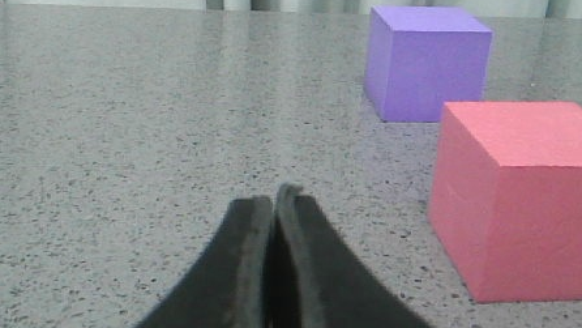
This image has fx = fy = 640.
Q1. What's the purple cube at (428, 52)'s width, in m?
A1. About 0.078 m

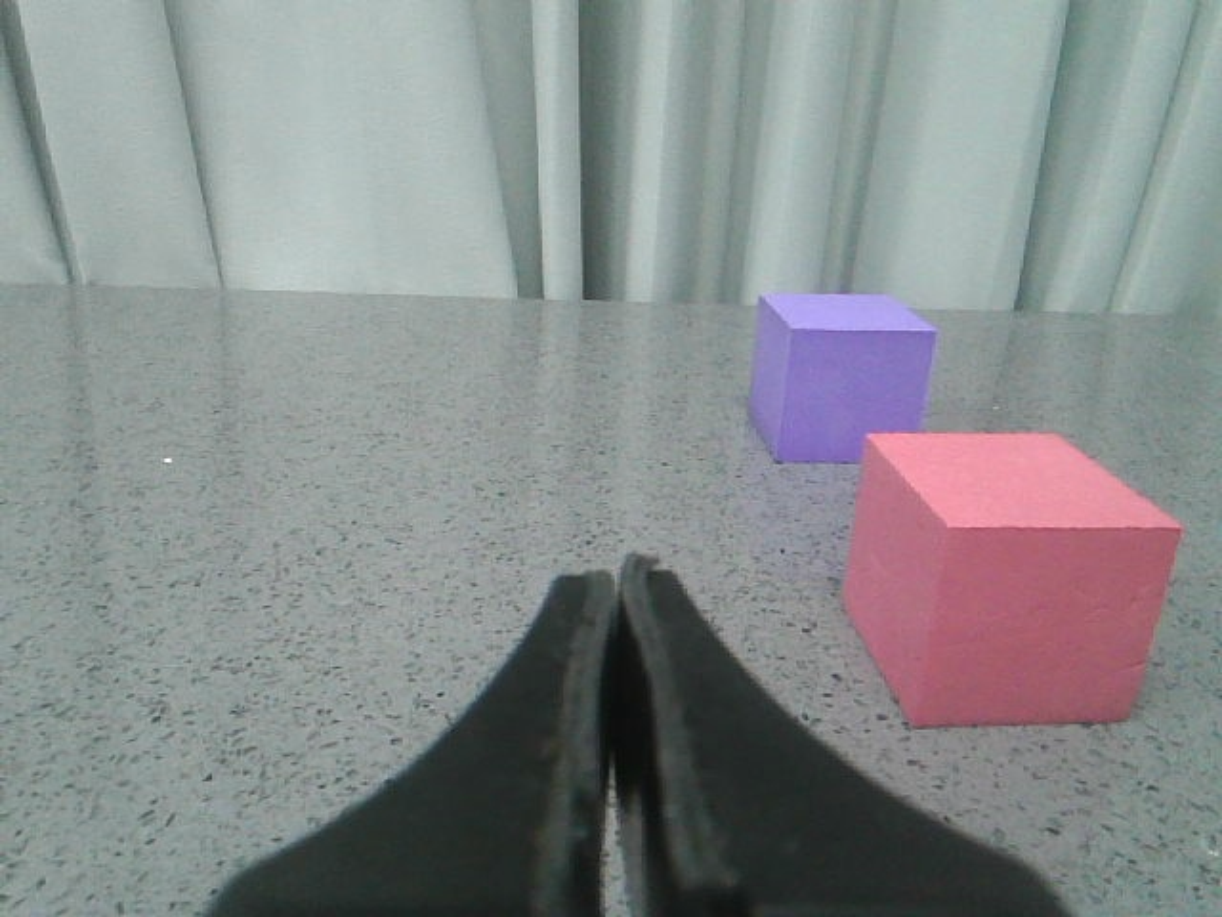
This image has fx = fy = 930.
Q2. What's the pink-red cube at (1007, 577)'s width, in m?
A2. About 0.085 m

